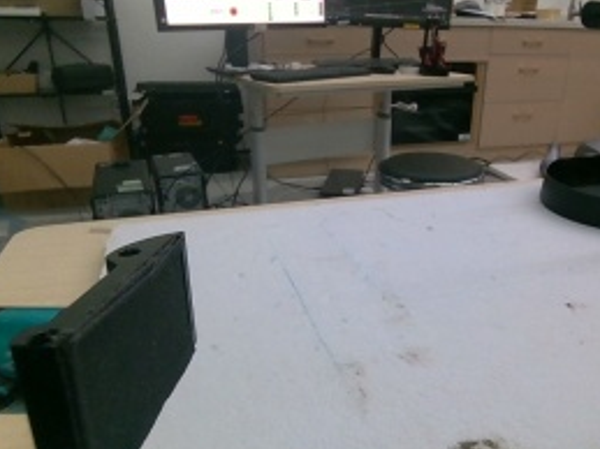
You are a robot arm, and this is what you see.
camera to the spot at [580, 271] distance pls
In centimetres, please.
Around 36.6 cm.
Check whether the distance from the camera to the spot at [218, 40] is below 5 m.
Yep.
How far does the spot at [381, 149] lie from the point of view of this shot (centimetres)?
Around 213.6 cm.
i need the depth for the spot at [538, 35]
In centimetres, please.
Around 281.3 cm.
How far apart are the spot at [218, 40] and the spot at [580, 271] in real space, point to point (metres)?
Around 2.890 m.
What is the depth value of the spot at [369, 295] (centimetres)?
Around 34.5 cm.
